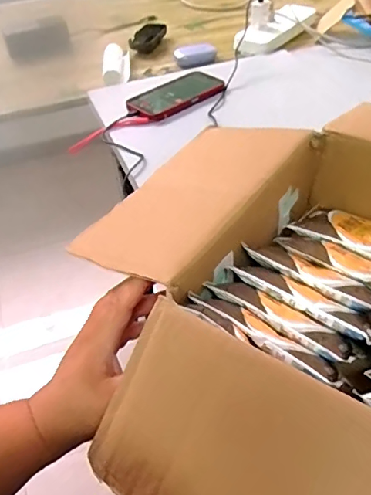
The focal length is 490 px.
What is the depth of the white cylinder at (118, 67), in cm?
91.8
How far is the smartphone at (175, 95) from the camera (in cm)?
81.3
